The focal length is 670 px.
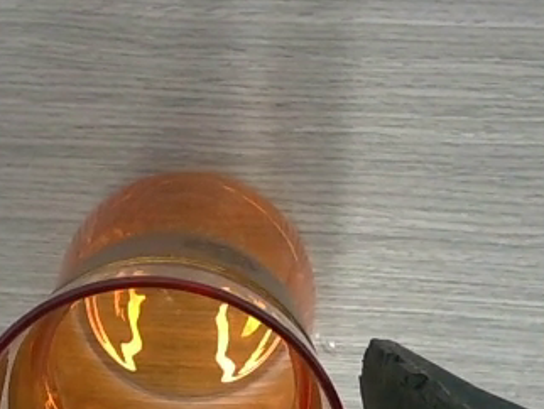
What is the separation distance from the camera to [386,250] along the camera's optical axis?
9.60 inches

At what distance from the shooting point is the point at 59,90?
230 mm

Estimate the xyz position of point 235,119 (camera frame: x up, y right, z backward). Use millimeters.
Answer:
(29, -13, -235)

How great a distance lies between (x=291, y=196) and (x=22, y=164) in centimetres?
9.7

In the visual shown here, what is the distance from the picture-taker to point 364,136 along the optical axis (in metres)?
0.239

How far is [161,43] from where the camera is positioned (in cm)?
23.1

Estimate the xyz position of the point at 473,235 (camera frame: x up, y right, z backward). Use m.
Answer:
(-0.012, 0.071, -0.246)

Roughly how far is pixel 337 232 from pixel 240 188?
0.038m

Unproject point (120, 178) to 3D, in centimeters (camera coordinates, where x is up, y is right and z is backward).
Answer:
(0.9, -5.4, -23.4)

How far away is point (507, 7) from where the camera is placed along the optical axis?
23.8 centimetres

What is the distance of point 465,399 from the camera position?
10.6 cm

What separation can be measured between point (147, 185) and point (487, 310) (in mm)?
131

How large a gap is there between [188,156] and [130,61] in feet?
0.124

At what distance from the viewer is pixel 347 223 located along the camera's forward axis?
0.242 meters

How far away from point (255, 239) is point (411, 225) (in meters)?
0.055

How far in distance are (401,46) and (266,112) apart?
0.050 meters

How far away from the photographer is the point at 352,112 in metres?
0.238

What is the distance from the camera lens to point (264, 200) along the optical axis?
0.783 feet
